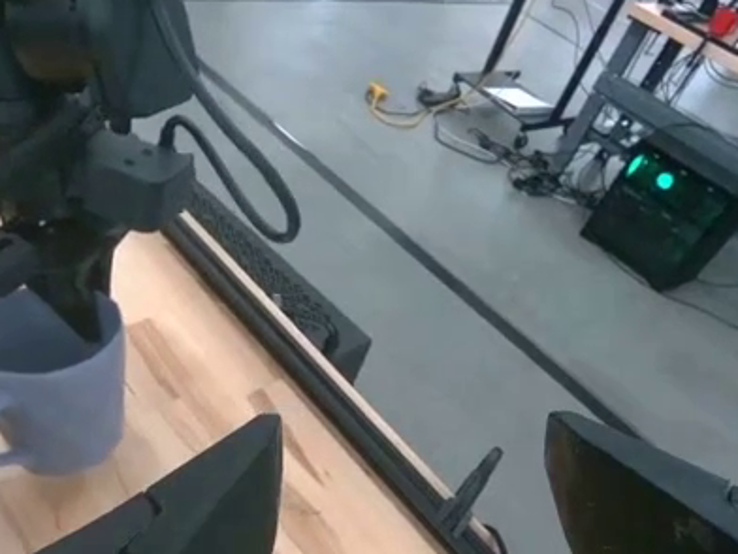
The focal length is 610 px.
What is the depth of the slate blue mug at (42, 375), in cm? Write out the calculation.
True size ≈ 10.7 cm
Edges: (40, 473), (44, 302)
Size in pixels = sqrt((44 - 40)^2 + (473 - 302)^2) = 171 px
Distance from the camera = focal length * true size / size in pixels = 610 * 10.7 / 171 = 38.2 cm
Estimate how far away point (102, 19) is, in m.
0.265
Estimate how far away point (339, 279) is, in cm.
199.5
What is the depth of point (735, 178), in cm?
230.0
